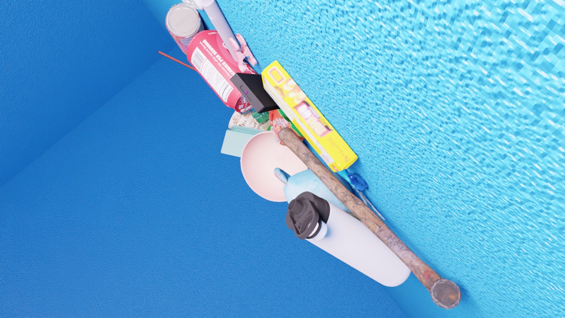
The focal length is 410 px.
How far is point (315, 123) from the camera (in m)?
0.496
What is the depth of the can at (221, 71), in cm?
69.2
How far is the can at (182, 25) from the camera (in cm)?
81.6
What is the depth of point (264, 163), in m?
0.803
